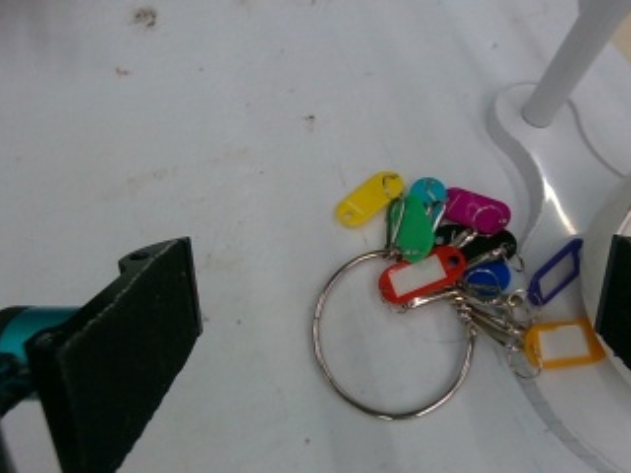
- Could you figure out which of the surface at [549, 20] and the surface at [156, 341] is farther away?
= surface at [549, 20]
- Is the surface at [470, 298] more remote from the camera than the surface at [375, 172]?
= no
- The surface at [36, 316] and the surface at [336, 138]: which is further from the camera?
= surface at [336, 138]
